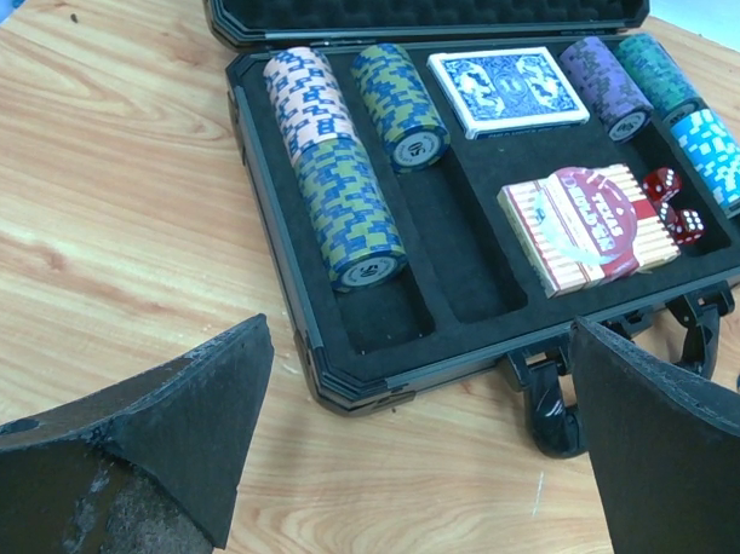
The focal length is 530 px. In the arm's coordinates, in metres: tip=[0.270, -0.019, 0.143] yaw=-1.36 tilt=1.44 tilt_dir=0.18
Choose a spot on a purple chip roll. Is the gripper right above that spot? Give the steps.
Purple chip roll: at (606, 87)
Where the gripper would land: (356, 439)
Error right in the image ≈ 0.141 m
Error up in the image ≈ 0.221 m
Image right, in the arm's axes = (cos(yaw), sin(yaw)) = (cos(-1.36), sin(-1.36)) = (0.209, -0.978)
Image up, in the arm's axes = (-sin(yaw), cos(yaw)) = (0.978, 0.209)
Move = error right × image right + error up × image up = 0.141 × (0.209, -0.978) + 0.221 × (0.978, 0.209) = (0.246, -0.092) m
Target = tip + move = (0.270, -0.019) + (0.246, -0.092) = (0.516, -0.111) m
Length of the move = √(0.246² + (-0.092)²) = 0.263 m
Lined up (within 0.02 m)? 0.263 ≥ 0.02, so no
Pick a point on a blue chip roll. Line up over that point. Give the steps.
Blue chip roll: at (730, 175)
Where the gripper would land: (356, 439)
Error right in the image ≈ 0.222 m
Error up in the image ≈ 0.164 m
Image right, in the arm's axes = (cos(yaw), sin(yaw)) = (cos(-1.36), sin(-1.36)) = (0.209, -0.978)
Image up, in the arm's axes = (-sin(yaw), cos(yaw)) = (0.978, 0.209)
Move = error right × image right + error up × image up = 0.222 × (0.209, -0.978) + 0.164 × (0.978, 0.209) = (0.207, -0.183) m
Target = tip + move = (0.270, -0.019) + (0.207, -0.183) = (0.477, -0.202) m
Length of the move = √(0.207² + (-0.183)²) = 0.276 m
Lined up already (within 0.02 m)? 0.276 ≥ 0.02, so no
